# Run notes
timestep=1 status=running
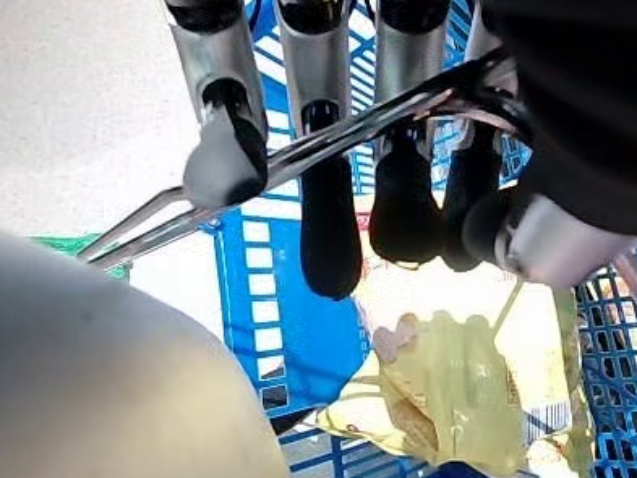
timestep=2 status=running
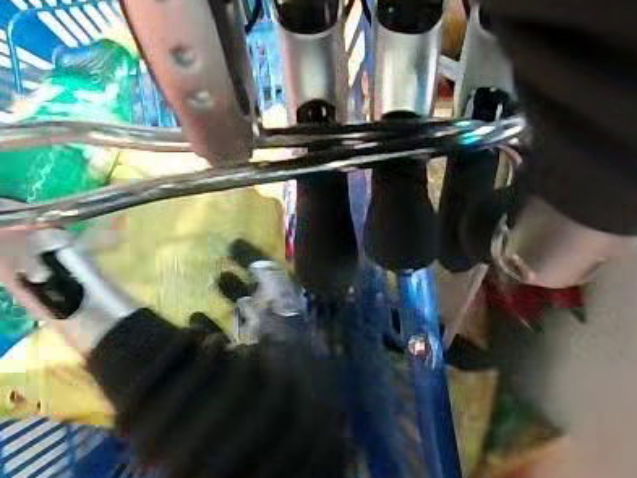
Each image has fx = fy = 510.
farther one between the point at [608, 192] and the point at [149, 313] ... The point at [149, 313].
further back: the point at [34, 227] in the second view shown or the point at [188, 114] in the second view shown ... The point at [34, 227] in the second view shown.
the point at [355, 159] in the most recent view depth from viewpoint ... 12.1 cm.
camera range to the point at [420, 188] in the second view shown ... 13.3 cm.
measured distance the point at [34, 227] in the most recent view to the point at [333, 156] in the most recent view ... 7.3 cm.
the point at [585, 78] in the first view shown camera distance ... 6.0 cm.
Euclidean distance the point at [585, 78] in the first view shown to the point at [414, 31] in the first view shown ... 6.7 cm.
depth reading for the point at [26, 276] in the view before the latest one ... 9.2 cm.
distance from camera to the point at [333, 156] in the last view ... 12.0 cm.
